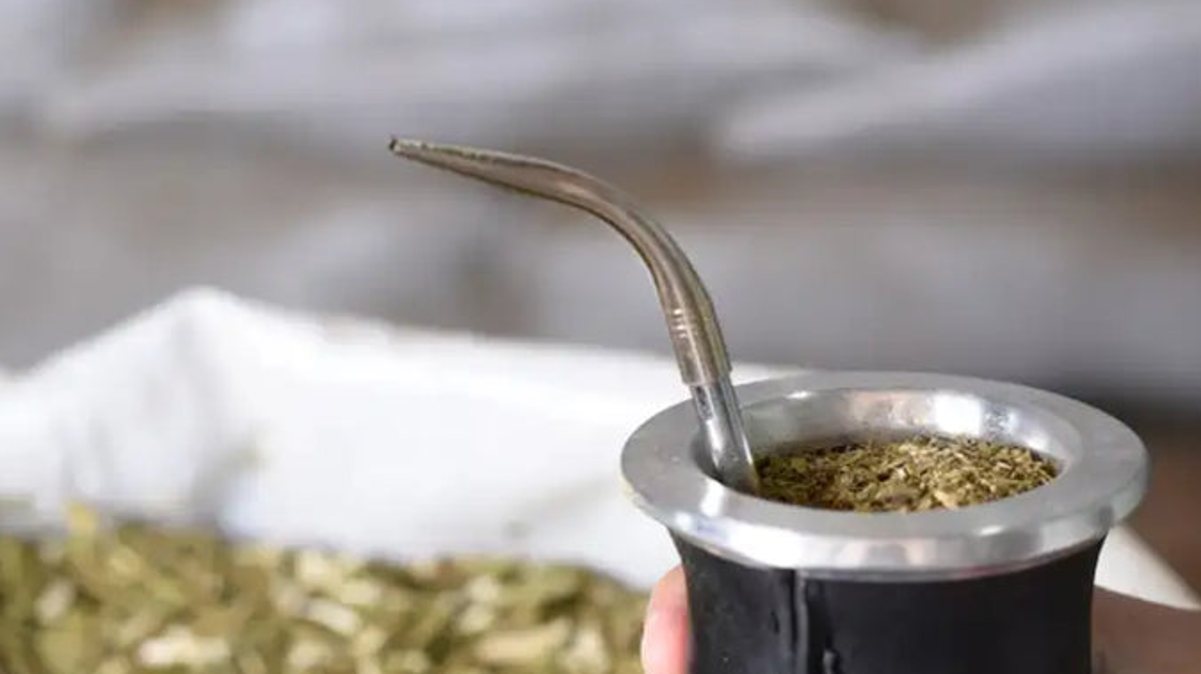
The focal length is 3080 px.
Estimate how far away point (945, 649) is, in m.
0.521
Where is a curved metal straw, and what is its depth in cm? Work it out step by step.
Pixel: (666, 278)
Edges: (404, 137), (757, 489)
Span in the image = sqrt((757 - 404)**2 + (489 - 137)**2) = 499 px
Physical span ~ 8.9 cm
Distance = focal length * physical span / span in the image = 3080 * 8.9 / 499 = 54.9 cm
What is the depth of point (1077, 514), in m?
0.505
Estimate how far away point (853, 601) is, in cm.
51.3
